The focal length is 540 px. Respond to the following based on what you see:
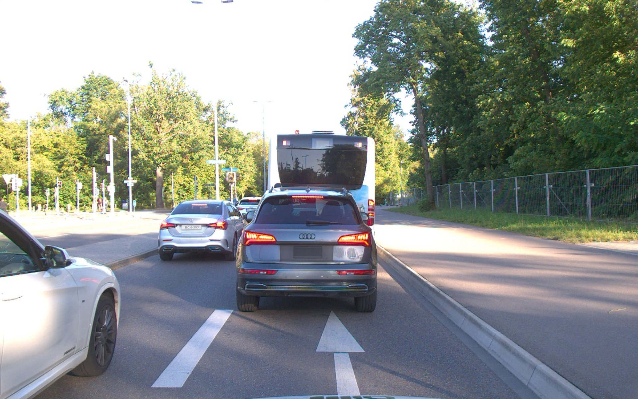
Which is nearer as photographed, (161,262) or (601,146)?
(161,262)

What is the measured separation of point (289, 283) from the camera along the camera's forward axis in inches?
254

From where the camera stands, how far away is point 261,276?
6497mm

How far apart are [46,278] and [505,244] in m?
12.6

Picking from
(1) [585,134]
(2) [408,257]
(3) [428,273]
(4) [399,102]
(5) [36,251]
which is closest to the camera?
(5) [36,251]

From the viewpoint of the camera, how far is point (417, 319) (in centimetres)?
689

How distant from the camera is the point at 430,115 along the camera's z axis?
44352 millimetres

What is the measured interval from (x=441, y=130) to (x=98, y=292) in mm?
45114

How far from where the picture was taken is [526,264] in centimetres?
1032

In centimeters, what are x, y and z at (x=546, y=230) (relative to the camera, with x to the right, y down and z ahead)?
(697, 104, 1685)

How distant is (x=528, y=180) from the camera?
2996cm

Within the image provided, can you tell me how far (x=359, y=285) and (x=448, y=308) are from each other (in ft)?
4.82

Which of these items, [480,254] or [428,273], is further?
[480,254]

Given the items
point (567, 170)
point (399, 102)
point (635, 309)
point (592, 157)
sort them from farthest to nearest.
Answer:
point (399, 102) > point (592, 157) > point (567, 170) > point (635, 309)

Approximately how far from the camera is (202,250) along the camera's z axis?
12171 millimetres

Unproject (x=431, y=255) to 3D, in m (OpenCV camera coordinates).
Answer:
(2.46, 1.30, 12.34)

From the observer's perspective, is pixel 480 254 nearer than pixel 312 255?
No

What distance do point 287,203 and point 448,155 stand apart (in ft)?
158

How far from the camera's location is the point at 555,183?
82.3 ft

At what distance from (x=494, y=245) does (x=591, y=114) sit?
1066 cm

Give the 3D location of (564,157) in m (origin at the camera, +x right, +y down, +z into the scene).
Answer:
(10.76, -1.64, 24.01)

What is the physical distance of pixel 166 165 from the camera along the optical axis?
67.4 meters

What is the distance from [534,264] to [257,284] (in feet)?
20.1
